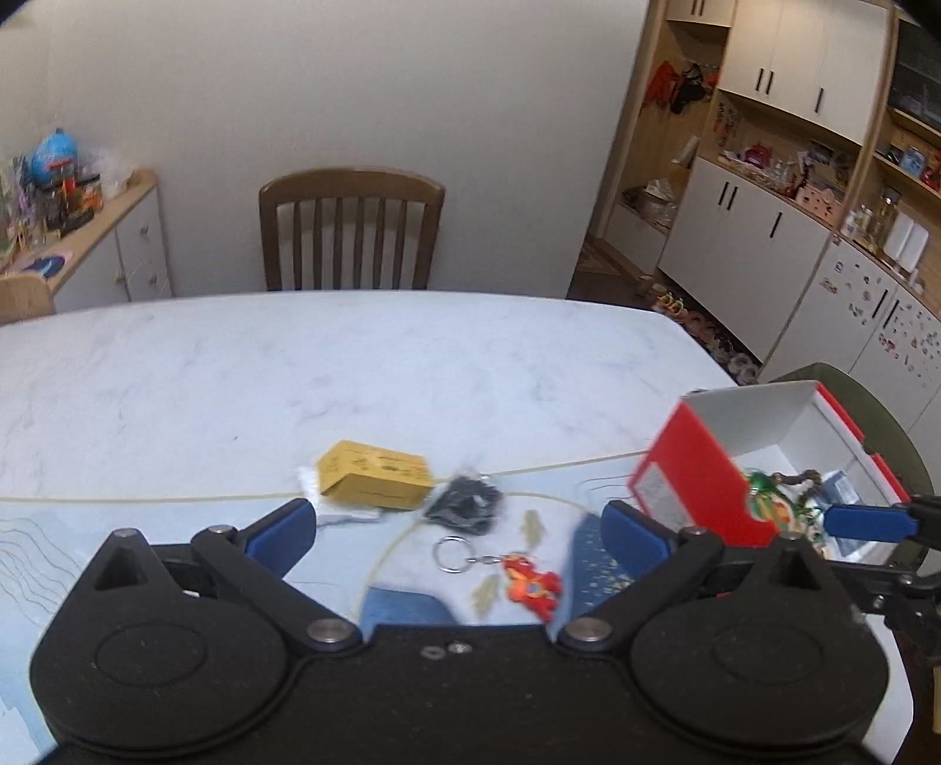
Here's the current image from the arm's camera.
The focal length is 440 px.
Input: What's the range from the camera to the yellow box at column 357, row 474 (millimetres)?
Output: 277
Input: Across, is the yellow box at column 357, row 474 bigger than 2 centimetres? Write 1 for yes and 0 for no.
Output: 1
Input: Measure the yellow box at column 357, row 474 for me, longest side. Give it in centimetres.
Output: 8.2
